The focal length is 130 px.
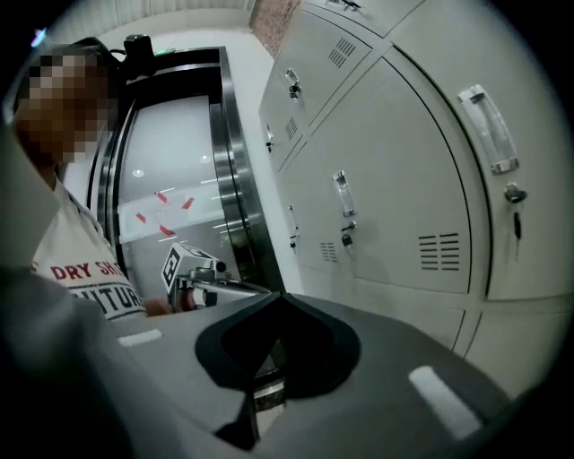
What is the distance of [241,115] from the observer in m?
0.650

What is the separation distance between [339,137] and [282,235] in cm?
47.3

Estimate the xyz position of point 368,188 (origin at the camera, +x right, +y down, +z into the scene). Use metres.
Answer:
(0.165, -0.079, 0.245)

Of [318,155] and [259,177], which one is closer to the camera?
[318,155]

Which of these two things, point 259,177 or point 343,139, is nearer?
point 343,139

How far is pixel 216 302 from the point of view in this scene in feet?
0.433

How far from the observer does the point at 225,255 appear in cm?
73.6

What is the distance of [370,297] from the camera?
11.28 inches

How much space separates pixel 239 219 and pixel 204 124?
813 millimetres

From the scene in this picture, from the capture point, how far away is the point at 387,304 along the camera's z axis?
0.243 m

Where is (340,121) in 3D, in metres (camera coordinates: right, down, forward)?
(0.122, -0.242, 0.251)

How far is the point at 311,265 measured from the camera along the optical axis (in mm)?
527

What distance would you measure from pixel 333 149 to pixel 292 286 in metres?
0.590

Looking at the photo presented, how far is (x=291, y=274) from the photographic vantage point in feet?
2.080

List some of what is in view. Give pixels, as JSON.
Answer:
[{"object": "metal-framed glass door", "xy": [180, 179]}]

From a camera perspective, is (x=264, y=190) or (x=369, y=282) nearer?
(x=369, y=282)

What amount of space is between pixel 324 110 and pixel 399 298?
0.473 m

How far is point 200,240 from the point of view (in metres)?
0.696
